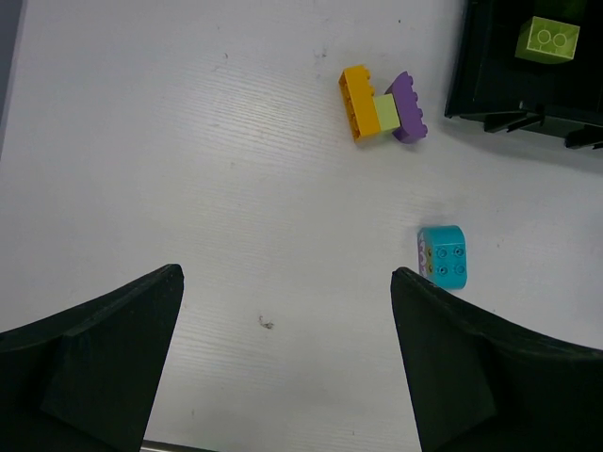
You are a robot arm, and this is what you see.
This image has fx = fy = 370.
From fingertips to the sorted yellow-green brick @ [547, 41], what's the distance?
37.2 centimetres

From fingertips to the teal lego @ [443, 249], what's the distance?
23.1 centimetres

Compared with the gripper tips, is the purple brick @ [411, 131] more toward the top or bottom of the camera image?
top

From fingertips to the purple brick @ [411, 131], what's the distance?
24.4 centimetres

